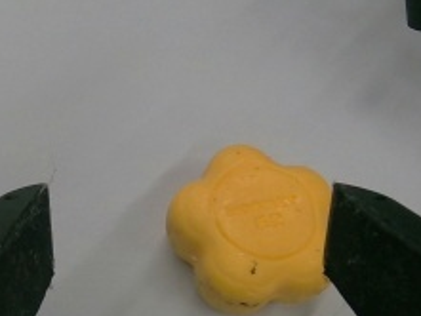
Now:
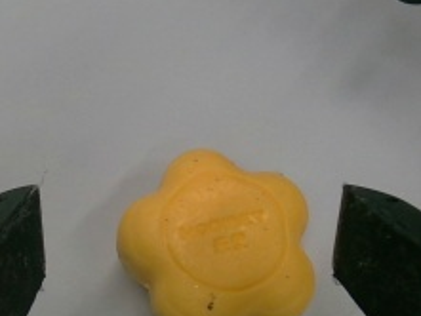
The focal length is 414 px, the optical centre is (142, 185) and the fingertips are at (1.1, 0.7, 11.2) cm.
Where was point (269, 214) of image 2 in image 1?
[301, 198]
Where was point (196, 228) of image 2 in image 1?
[240, 207]
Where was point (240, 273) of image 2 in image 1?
[278, 245]
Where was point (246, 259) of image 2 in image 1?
[283, 234]
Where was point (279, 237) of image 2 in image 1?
[310, 217]
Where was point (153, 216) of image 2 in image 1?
[203, 195]
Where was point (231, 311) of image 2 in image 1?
[270, 276]
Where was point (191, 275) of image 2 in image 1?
[236, 245]
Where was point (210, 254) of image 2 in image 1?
[252, 229]
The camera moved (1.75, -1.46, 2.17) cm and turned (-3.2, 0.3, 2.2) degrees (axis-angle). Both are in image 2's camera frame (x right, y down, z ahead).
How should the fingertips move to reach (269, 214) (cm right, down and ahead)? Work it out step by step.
Same point in image 1: (301, 198)
Lens distortion: small
Corrected for the turn = (301, 198) rotated by (3.2, -0.3, -2.2) degrees = (298, 169)
Shift in y = 169 - 214 = -45 px
Pixels from centre = 169 - 185 = -16 px
Depth = (focal length * move down - pixels from centre * move ahead) / shift = (414 * (-1.46) - (-16) * 2.17) / (-45) = (-604.44 - (-34.72)) / (-45) = -569.72 / (-45) = 12.7 cm
Right of the camera = (x - centre x) * depth / focal length = (269 - 142) * 12.7 / 414 = 3.9 cm
Down from the camera = (y - centre y) * depth / focal length = (214 - 185) * 12.7 / 414 = 0.9 cm
From the fingertips = (right, down, depth) - fingertips = (3.9, 0.9, 12.7) - (1.1, 0.7, 11.2) = (2.8, 0.2, 1.5) cm
Between the fingers? maybe
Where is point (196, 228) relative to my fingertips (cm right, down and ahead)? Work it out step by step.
Same point in image 1: (240, 207)
Lens distortion: small
Corrected for the turn = (240, 207) rotated by (3.2, -0.3, -2.2) degrees = (238, 180)
Shift in y = 180 - 228 = -48 px
Pixels from centre = 180 - 185 = -5 px
Depth = (focal length * move down - pixels from centre * move ahead) / shift = (414 * (-1.46) - (-5) * 2.17) / (-48) = (-604.44 - (-10.85)) / (-48) = -593.59 / (-48) = 12.4 cm
Right of the camera = (x - centre x) * depth / focal length = (196 - 142) * 12.4 / 414 = 1.6 cm
Down from the camera = (y - centre y) * depth / focal length = (228 - 185) * 12.4 / 414 = 1.3 cm
From the fingertips = (right, down, depth) - fingertips = (1.6, 1.3, 12.4) - (1.1, 0.7, 11.2) = (0.5, 0.6, 1.2) cm
Between the fingers? maybe
